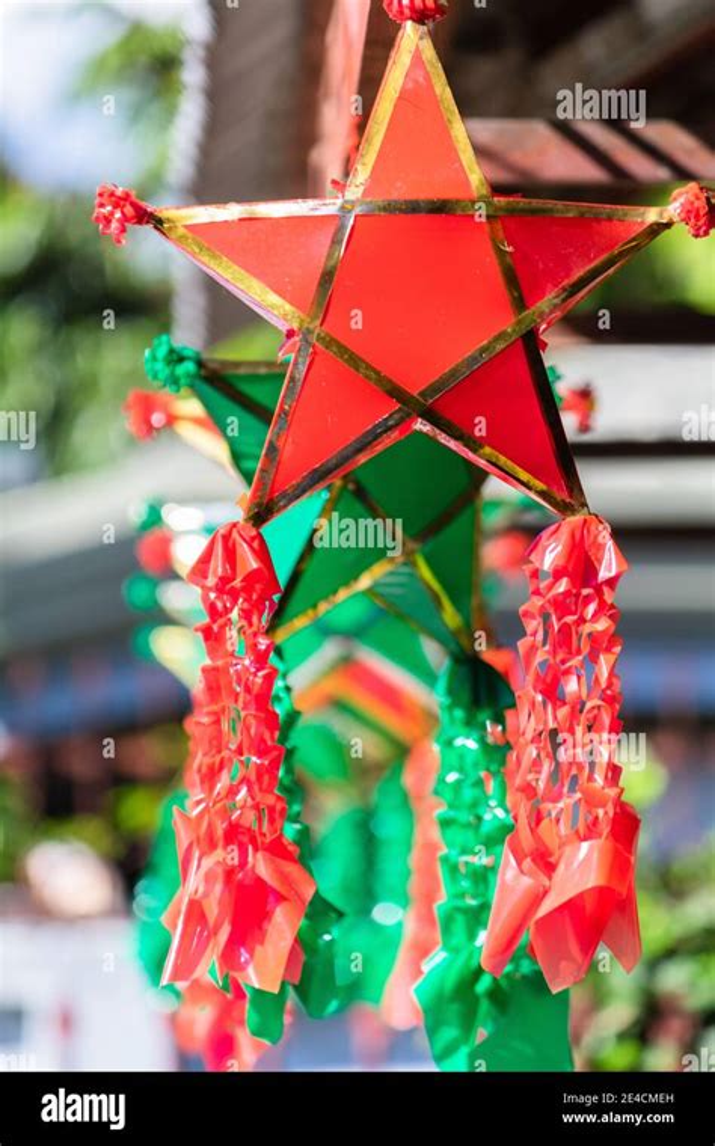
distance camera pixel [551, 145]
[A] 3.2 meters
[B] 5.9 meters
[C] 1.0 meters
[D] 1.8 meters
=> D
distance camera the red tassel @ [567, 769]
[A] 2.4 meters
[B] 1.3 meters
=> B
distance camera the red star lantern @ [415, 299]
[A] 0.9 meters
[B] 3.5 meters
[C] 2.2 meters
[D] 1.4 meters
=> D
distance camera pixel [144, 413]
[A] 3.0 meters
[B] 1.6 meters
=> B
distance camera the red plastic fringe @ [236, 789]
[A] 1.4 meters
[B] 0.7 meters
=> A
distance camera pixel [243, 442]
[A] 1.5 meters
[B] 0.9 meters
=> A
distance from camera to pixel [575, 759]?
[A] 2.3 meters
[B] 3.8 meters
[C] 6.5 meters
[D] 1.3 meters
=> D
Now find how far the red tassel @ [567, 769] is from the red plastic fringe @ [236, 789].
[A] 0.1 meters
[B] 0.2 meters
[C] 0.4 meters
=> B
